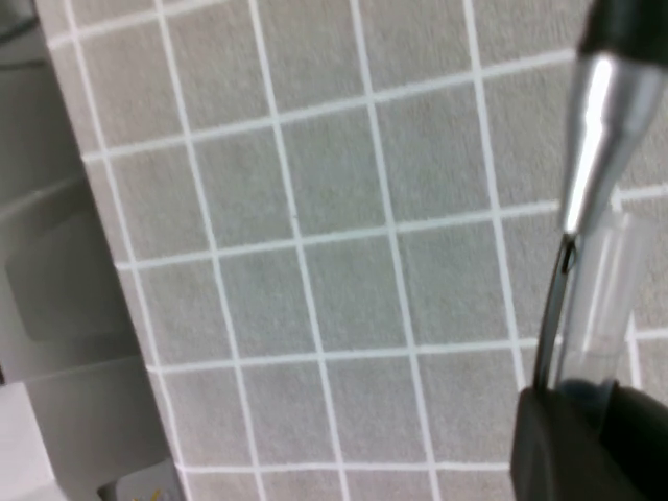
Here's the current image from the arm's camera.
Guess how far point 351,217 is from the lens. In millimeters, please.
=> Around 244 millimeters.
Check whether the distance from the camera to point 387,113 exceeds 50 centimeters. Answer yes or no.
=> No.
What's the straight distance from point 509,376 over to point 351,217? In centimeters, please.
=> roughly 8.4 centimeters
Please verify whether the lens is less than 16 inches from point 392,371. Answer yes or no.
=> Yes.
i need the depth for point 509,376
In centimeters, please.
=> I'd estimate 23.7 centimeters.
